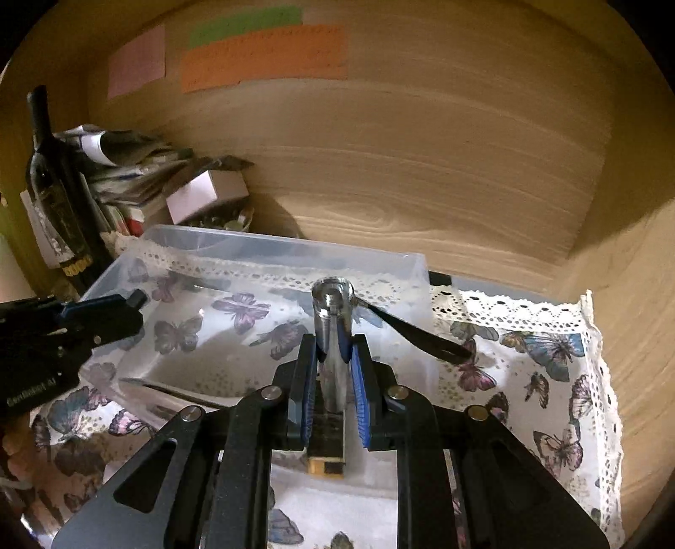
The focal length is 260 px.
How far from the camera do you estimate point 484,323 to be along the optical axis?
0.229 meters

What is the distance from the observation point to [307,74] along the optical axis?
0.202m

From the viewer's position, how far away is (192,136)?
266 mm

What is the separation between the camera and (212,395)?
171 millimetres

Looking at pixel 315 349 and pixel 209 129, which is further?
pixel 209 129

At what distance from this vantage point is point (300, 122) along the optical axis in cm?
24.0

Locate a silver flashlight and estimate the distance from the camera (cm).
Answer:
[333, 325], 10.5 cm

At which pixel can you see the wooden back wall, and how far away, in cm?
[422,168], 24.4 cm

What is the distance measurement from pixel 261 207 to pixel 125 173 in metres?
0.181

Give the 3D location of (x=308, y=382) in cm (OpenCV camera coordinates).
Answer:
(-0.8, 3.5, 8.5)

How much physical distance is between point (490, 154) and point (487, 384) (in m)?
0.223

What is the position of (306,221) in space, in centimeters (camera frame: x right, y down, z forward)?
(-3.1, -7.2, 31.8)

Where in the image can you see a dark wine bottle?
(55, 194)

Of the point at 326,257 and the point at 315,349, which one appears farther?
the point at 326,257

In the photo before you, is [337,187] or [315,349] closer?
[315,349]

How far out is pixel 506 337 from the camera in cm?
21.6

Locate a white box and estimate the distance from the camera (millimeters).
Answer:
(207, 194), 236 millimeters

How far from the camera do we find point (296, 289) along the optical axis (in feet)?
0.855

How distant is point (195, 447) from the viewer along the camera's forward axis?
0.051m

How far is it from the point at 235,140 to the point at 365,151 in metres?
0.154

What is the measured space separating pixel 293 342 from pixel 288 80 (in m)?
0.260
